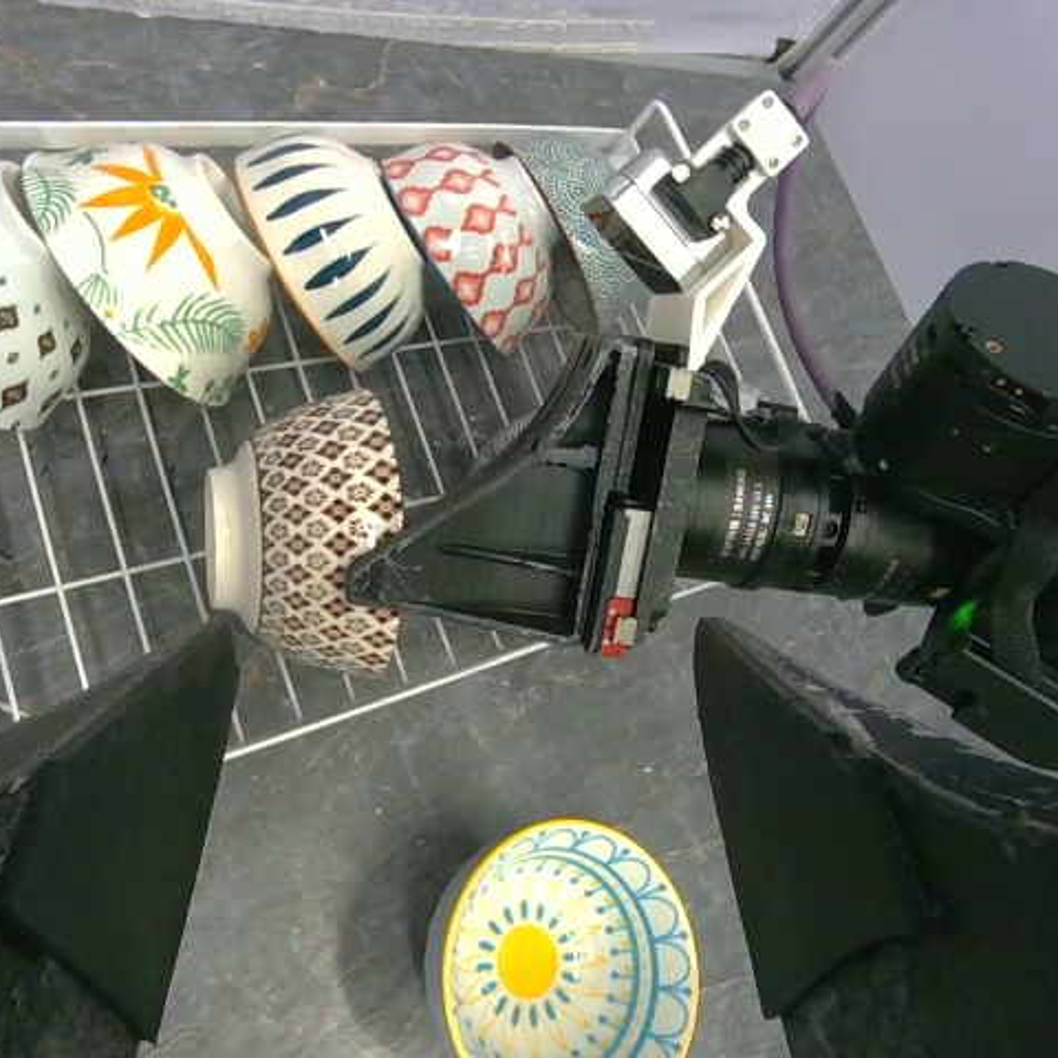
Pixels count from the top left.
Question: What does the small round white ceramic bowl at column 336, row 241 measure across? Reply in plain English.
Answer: The estimated width of the small round white ceramic bowl at column 336, row 241 is 0.058 metres.

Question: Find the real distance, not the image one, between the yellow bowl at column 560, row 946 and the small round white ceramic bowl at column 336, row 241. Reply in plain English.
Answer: Going straight from the yellow bowl at column 560, row 946 to the small round white ceramic bowl at column 336, row 241 covers 0.335 metres.

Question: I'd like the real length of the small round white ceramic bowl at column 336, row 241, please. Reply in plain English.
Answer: Along its longest axis, the small round white ceramic bowl at column 336, row 241 measures 0.101 metres.

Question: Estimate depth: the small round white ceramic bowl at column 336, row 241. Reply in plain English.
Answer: Seen from the camera, the small round white ceramic bowl at column 336, row 241 lies at a depth of 0.357 metres.

